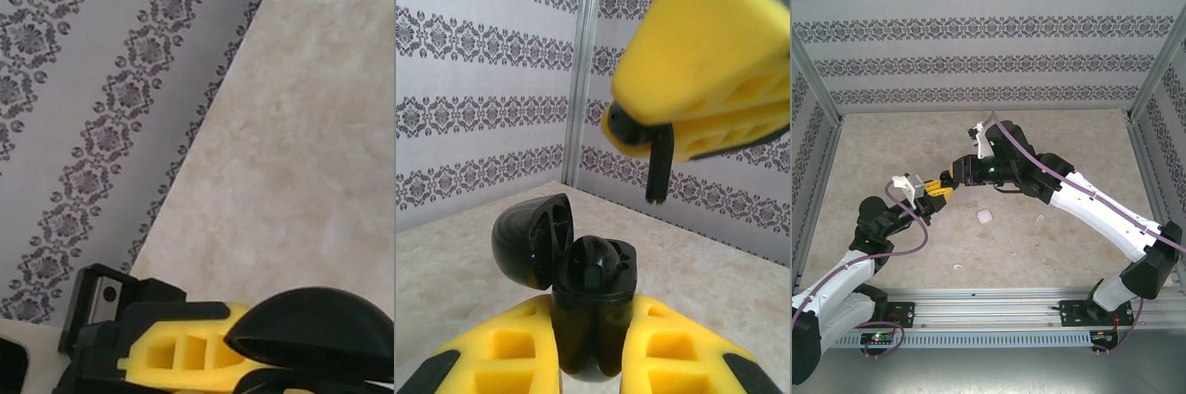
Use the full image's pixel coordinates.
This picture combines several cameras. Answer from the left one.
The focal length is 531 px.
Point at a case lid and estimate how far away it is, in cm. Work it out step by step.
Location: (320, 334)
Edges: (319, 373), (336, 290)
Span in the image = √((336 − 319)² + (373 − 290)²) = 85 px
Actual span ≈ 2.0 cm
Depth = focal length × actual span / span in the image = 531 × 2.0 / 85 = 12.5 cm
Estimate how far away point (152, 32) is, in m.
0.644
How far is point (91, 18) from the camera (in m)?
0.594
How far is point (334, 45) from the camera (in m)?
0.540
